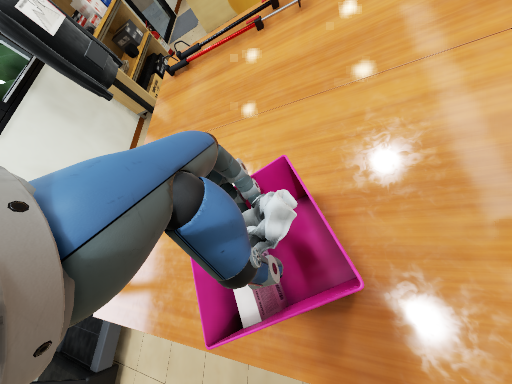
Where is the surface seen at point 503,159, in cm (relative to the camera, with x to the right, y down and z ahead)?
(49.7, -6.5, 37.4)

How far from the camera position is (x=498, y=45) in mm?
444

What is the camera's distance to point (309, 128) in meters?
0.602

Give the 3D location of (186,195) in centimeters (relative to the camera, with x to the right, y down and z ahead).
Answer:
(-4.0, 0.2, 10.8)

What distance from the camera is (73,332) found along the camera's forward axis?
1661mm

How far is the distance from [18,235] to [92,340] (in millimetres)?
2284

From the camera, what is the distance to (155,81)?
2613 millimetres

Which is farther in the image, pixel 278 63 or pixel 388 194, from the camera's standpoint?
pixel 278 63

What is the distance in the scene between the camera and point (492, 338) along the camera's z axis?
12.12 inches

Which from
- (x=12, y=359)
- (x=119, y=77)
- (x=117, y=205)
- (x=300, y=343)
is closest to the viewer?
(x=12, y=359)

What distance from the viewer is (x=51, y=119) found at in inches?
77.38

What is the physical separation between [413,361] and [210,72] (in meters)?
1.270

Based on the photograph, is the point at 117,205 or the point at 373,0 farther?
the point at 373,0

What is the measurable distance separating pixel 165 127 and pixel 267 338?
104.5 cm

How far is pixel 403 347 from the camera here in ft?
1.146

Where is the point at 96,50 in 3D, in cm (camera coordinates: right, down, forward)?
(-141.5, -125.5, 165.2)

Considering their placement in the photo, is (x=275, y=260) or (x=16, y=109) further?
(x=16, y=109)

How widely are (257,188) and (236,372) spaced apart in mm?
1432

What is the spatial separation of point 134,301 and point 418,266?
879 mm

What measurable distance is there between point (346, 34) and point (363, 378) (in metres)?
0.977

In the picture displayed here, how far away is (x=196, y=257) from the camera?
126mm

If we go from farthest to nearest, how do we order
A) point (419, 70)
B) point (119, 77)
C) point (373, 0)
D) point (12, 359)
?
point (119, 77) → point (373, 0) → point (419, 70) → point (12, 359)

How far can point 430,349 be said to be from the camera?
334 millimetres
